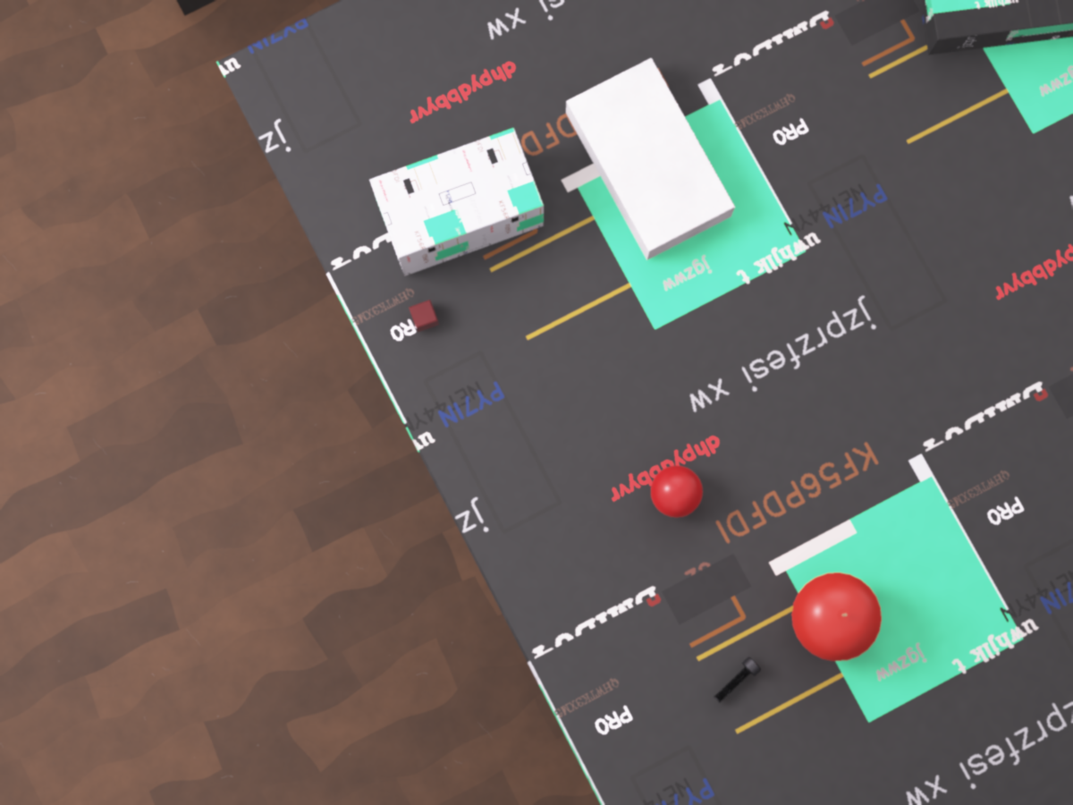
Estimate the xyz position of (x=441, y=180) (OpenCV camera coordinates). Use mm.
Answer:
(-79, -183, 1468)

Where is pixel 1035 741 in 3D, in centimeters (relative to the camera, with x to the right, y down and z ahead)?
(41.1, 27.9, 146.4)

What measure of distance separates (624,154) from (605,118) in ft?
0.115

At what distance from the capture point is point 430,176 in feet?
4.819

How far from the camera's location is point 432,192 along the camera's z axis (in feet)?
4.812

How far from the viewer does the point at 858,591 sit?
1.424 m

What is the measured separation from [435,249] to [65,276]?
85.1 centimetres

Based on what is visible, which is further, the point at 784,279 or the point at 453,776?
the point at 453,776

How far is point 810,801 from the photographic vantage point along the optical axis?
4.781 feet

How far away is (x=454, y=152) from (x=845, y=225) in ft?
1.127

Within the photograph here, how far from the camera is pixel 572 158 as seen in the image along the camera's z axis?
1.541 metres

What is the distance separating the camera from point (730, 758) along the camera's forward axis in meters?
1.463

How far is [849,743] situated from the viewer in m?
1.464

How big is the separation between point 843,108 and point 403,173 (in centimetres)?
39.1

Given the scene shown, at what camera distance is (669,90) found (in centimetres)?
151.6

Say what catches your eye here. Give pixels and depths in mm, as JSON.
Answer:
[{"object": "box", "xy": [649, 158], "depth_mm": 1507}, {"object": "ball", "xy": [676, 491], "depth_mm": 1454}]

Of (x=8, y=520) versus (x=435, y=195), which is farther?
(x=8, y=520)
